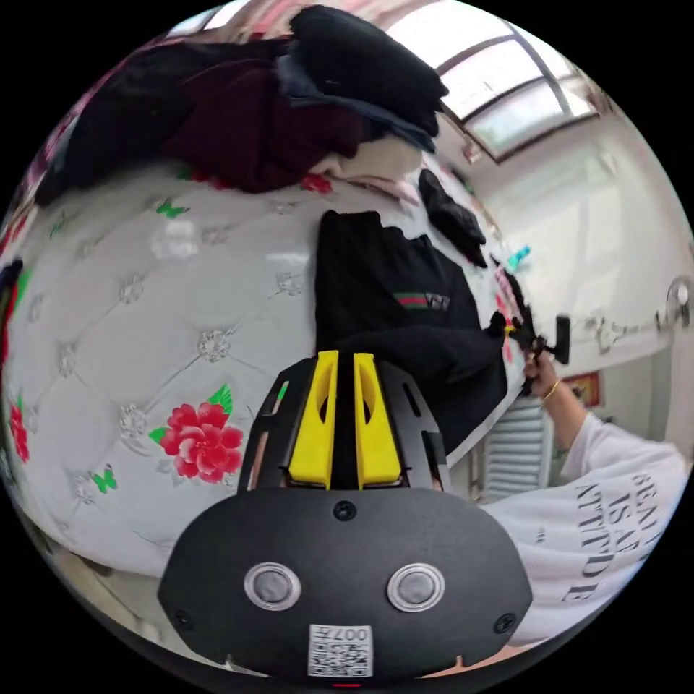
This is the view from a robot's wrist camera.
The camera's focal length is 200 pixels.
spatial distance pixel <384, 185> to the striped chest emblem located at <421, 300> ... 35.1 centimeters.
folded black garment pixel ... <452, 217>
